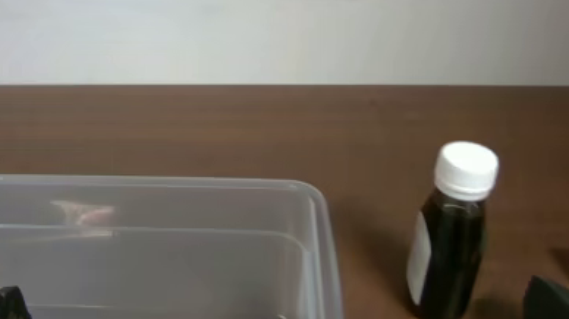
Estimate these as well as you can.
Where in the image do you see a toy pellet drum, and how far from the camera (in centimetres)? No toy pellet drum in this image.
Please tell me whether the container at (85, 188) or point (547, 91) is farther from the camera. Point (547, 91).
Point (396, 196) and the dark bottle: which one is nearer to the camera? The dark bottle.
